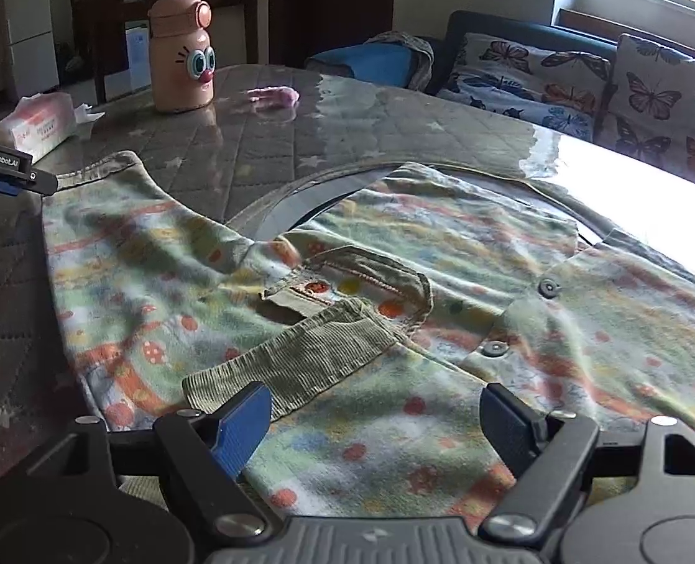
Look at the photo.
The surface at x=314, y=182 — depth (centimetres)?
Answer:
Looks like 38 cm.
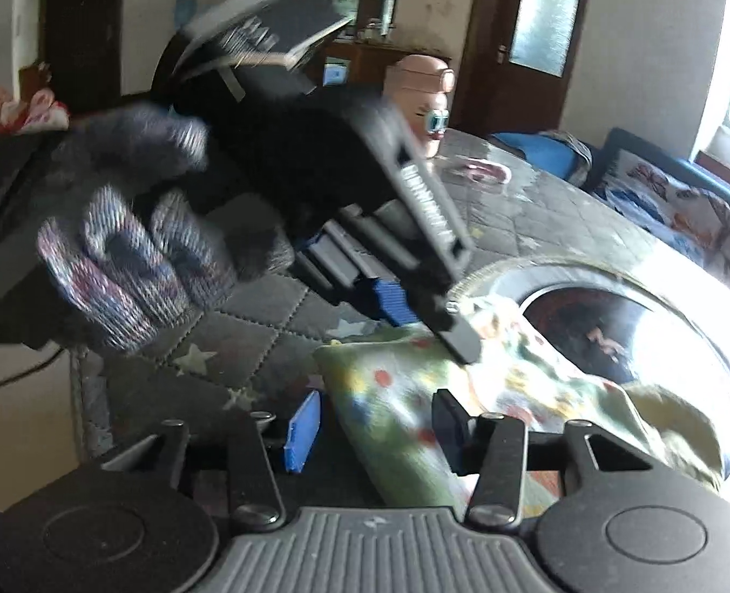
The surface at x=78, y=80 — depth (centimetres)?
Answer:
Looks like 231 cm.
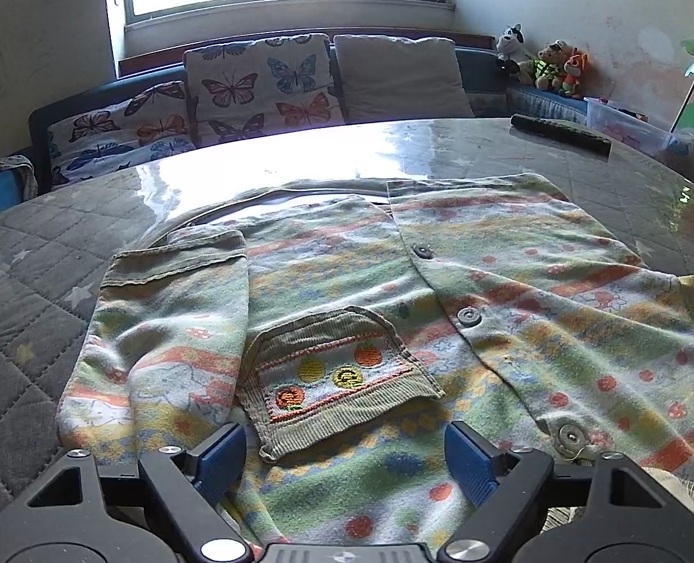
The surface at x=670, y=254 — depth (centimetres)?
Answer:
Looks like 29 cm.
